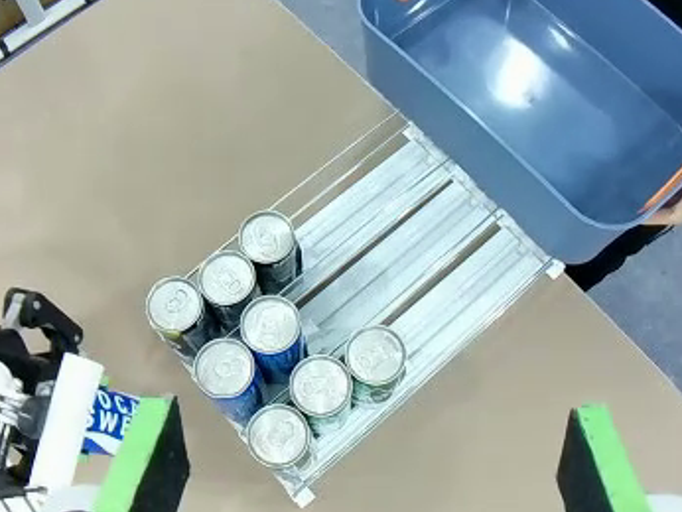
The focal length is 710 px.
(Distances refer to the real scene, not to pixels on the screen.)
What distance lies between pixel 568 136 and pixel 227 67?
0.451 meters

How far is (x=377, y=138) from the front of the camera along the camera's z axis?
82.0 cm

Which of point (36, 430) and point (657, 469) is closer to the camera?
point (36, 430)

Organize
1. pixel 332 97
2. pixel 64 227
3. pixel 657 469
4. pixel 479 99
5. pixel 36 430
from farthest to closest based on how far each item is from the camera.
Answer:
pixel 332 97 > pixel 64 227 > pixel 657 469 > pixel 479 99 > pixel 36 430

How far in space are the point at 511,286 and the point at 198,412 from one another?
14.02 inches

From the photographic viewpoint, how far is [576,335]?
0.731m

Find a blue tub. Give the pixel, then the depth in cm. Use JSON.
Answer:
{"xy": [548, 107], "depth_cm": 60.9}

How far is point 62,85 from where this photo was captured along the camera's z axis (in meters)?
0.855

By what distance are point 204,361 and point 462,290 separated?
0.976 ft

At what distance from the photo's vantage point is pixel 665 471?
2.216 feet

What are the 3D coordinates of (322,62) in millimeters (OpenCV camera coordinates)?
(-24, -240, 859)

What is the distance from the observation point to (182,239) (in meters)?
0.778

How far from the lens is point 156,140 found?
2.700 ft

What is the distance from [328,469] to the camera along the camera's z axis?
2.249 ft

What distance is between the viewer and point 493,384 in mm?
715

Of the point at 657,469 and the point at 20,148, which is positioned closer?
the point at 657,469

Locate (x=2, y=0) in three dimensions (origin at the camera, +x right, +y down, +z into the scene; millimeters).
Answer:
(-986, -727, 1805)

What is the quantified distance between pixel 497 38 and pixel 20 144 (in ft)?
1.924
